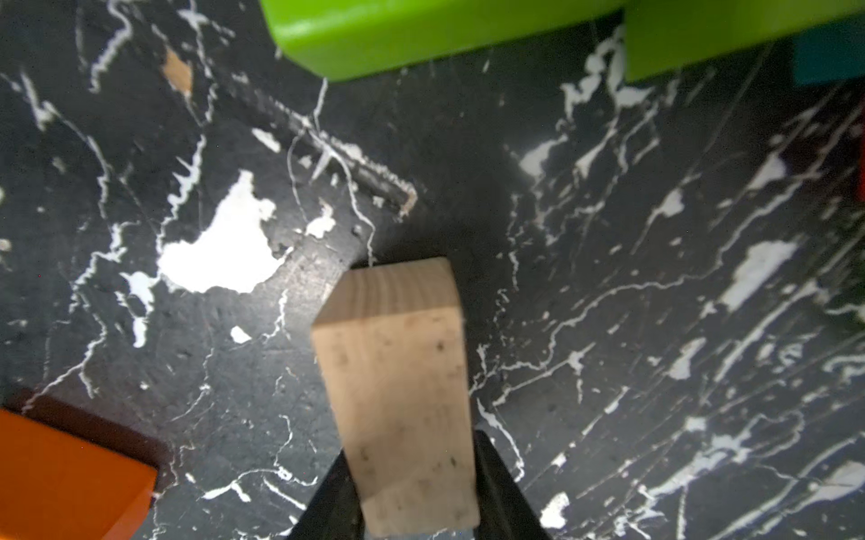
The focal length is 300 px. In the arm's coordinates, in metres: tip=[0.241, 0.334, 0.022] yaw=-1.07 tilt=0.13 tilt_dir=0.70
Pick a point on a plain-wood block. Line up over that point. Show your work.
Plain-wood block: pixel (419, 454)
Spot straight below the gripper: (437, 448)
Offset right in the image ≈ -0.004 m
Offset up in the image ≈ 0.022 m
Image right, in the arm's axes = (cos(yaw), sin(yaw)) = (cos(-1.07), sin(-1.07)) = (0.480, -0.877)
Image up, in the arm's axes = (-sin(yaw), cos(yaw)) = (0.877, 0.480)
Move = offset right × image right + offset up × image up = -0.004 × (0.480, -0.877) + 0.022 × (0.877, 0.480) = (0.017, 0.014) m
Goal = tip + move = (0.241, 0.334) + (0.017, 0.014) = (0.258, 0.348) m
Distance to move = √(0.017² + 0.014²) = 0.022 m
Lined up to begin with (within 0.02 m)? 0.022 ≥ 0.02, so no
